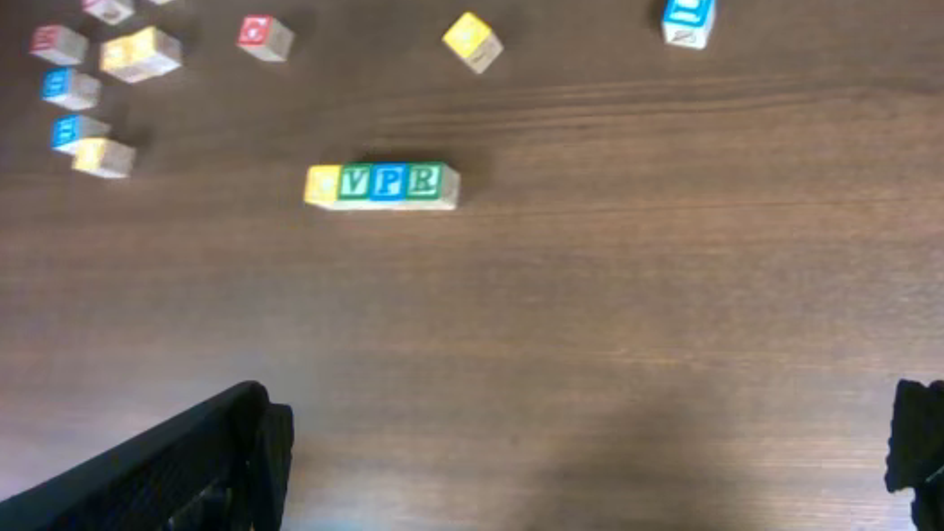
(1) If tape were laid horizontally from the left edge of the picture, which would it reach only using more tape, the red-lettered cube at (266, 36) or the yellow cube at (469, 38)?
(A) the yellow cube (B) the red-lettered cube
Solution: A
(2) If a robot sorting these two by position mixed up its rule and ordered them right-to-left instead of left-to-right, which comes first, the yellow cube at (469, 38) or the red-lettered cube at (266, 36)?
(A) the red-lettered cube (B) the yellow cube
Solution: B
